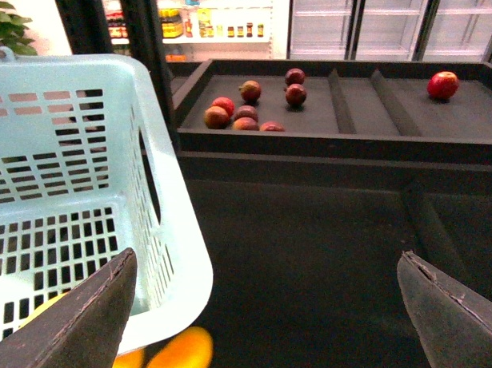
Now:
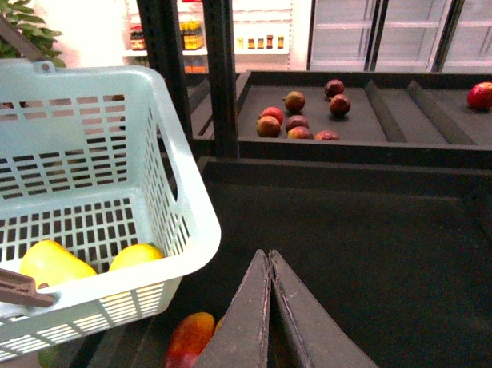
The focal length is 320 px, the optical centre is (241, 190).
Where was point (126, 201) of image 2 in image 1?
[108, 211]
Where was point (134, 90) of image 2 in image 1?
[113, 84]
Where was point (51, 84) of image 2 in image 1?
[11, 75]
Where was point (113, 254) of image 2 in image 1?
[90, 274]
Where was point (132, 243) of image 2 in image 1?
[113, 261]
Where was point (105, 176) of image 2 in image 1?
[82, 182]
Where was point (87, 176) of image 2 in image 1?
[62, 182]
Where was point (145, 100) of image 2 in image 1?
[127, 96]
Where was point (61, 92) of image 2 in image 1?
[23, 85]
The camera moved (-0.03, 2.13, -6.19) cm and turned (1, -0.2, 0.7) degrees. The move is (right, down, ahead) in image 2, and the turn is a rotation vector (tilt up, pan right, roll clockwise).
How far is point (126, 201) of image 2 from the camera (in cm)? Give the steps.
Same point in image 1: (108, 211)
Lens distortion: small
Corrected for the turn = (108, 211) rotated by (-1, 0.2, -0.7) degrees = (109, 218)
Disparity in x = 109 − 126 = -17 px
Pixels from centre = 109 − 241 = -132 px
Depth = (focal length × move right − pixels from centre × move ahead) ÷ disparity = (320 × (-0.03) − (-132) × (-6.19)) ÷ (-17) = (-9.6 − 817.08) ÷ (-17) = -826.68 ÷ (-17) = 48.6 cm
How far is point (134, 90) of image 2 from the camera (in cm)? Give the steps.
Same point in image 1: (113, 84)
Lens distortion: small
Corrected for the turn = (113, 84) rotated by (-1, 0.2, -0.7) degrees = (114, 92)
Disparity in x = 114 − 134 = -20 px
Pixels from centre = 114 − 241 = -127 px
Depth = (focal length × move right − pixels from centre × move ahead) ÷ disparity = (320 × (-0.03) − (-127) × (-6.19)) ÷ (-20) = (-9.6 − 786.13) ÷ (-20) = -795.73 ÷ (-20) = 39.8 cm
